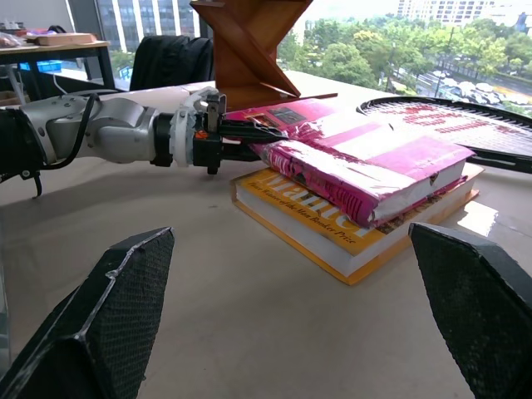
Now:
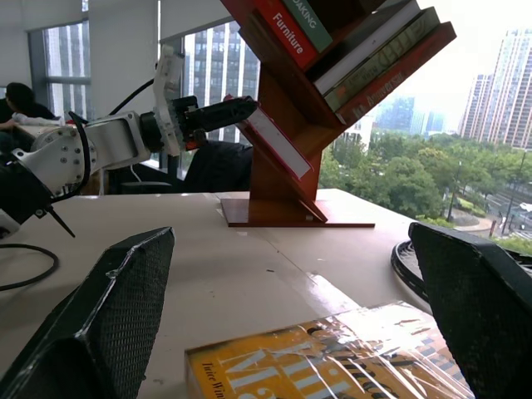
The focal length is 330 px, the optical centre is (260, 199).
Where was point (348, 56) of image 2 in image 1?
out of view
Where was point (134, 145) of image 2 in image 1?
moved
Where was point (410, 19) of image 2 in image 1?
out of view
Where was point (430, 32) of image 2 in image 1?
out of view
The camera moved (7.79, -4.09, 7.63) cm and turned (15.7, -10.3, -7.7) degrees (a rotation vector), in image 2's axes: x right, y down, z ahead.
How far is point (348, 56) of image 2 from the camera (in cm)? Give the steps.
In image 1: out of view, so can't triangulate
Depth by eye ≈ 50.7 cm
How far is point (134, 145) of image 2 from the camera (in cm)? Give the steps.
In image 1: it moved, so can't triangulate
Depth by eye ≈ 38.0 cm
